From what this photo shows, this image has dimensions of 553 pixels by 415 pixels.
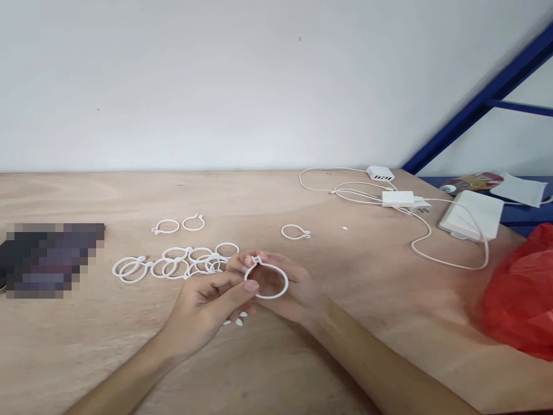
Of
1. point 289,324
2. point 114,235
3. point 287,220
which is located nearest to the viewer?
point 289,324

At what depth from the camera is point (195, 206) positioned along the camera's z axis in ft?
1.390

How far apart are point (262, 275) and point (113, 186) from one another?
0.476m

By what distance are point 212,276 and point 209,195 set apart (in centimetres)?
31.9

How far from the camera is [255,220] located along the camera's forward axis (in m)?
0.430

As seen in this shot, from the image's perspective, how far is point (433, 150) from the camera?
0.740m

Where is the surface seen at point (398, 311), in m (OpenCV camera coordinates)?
(0.167, 0.199, 0.350)

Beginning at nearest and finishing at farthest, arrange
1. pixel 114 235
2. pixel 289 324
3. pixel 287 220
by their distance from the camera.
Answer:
pixel 289 324 < pixel 114 235 < pixel 287 220

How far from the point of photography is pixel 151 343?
0.528ft

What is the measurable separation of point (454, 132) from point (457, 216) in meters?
0.351

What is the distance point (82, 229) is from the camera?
273mm

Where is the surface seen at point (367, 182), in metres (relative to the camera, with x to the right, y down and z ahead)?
(0.249, -0.098, 0.666)

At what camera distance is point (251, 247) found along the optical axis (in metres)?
0.372

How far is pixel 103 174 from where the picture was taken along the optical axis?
0.451 meters

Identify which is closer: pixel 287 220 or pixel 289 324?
pixel 289 324

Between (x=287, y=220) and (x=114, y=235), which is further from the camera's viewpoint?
(x=287, y=220)

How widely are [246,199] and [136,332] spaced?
1.237 ft

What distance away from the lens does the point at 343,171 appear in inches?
27.74

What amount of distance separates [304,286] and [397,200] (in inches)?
17.34

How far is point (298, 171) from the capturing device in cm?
64.9

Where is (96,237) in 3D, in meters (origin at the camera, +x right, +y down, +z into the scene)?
(-0.349, 0.079, 0.302)

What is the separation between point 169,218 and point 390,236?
463 mm

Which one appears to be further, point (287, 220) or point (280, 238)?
point (287, 220)
